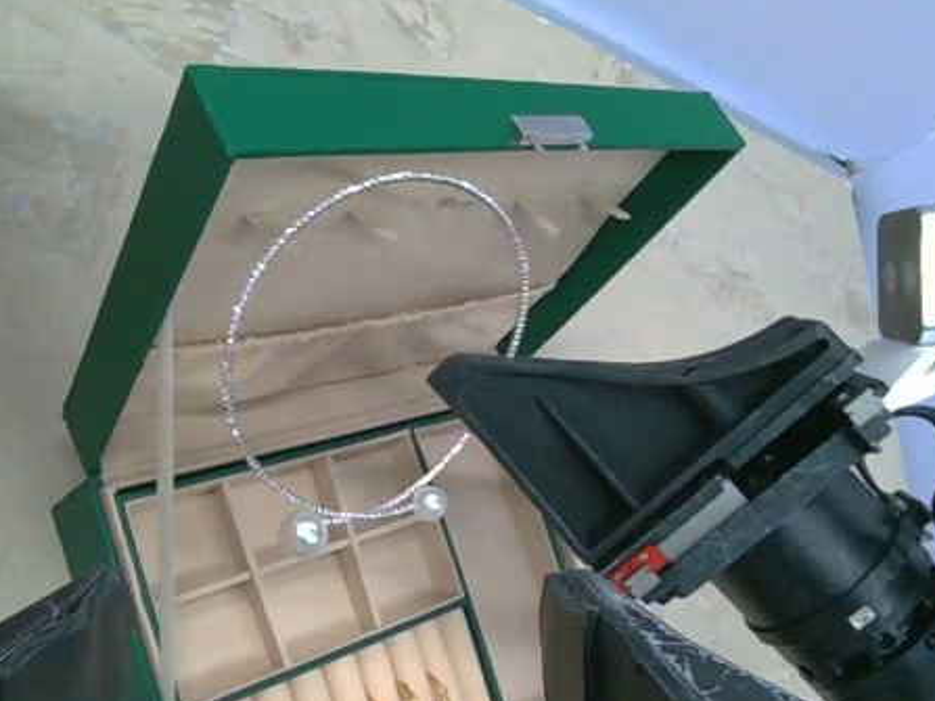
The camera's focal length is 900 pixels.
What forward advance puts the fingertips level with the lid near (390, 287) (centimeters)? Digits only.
20.2
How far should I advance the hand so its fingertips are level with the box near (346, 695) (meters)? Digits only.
0.094
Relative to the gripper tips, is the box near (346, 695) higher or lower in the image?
Lower.
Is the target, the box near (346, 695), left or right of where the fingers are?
left
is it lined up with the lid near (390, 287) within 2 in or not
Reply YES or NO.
NO.
